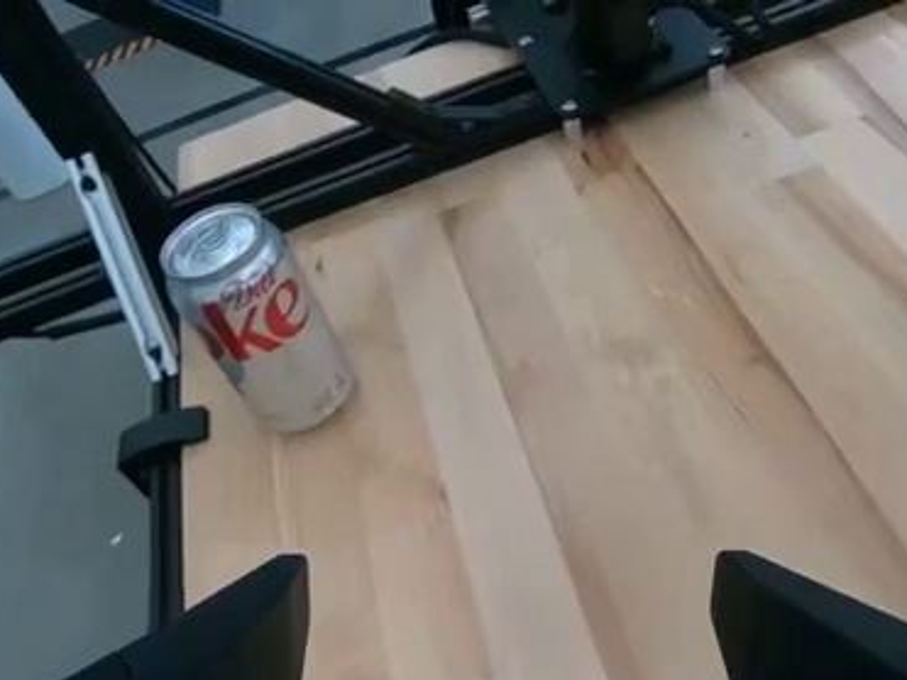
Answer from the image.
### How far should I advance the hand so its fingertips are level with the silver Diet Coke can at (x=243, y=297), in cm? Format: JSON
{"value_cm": 29.0}

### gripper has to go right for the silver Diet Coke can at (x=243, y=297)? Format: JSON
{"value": false}

